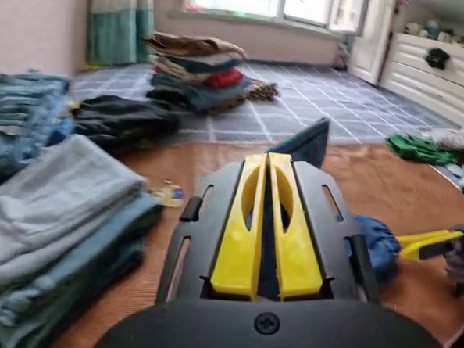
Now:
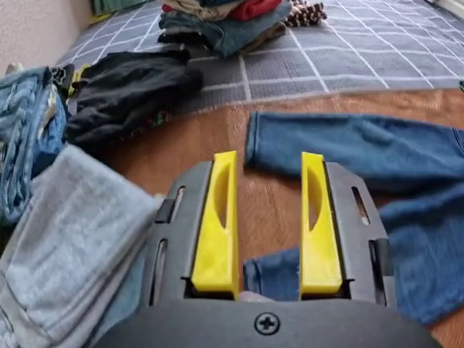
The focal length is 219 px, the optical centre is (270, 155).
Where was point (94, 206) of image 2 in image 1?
[93, 173]
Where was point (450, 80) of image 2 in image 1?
[377, 138]
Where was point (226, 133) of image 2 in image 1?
[193, 159]
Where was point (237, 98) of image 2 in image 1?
[203, 139]
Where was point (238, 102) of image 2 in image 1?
[204, 141]
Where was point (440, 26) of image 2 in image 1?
[379, 103]
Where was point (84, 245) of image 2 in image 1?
[81, 190]
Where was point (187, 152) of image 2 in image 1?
[162, 167]
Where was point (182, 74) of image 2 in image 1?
[166, 114]
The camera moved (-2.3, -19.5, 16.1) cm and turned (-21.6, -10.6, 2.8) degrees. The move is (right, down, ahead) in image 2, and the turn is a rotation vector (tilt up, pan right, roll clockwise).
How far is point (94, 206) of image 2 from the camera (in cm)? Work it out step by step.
In image 1: (93, 173)
Lens distortion: too large to triangulate
Estimated depth ≈ 29.7 cm
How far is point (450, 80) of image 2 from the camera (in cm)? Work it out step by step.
In image 1: (377, 138)
Lens distortion: too large to triangulate
Estimated depth ≈ 78.3 cm
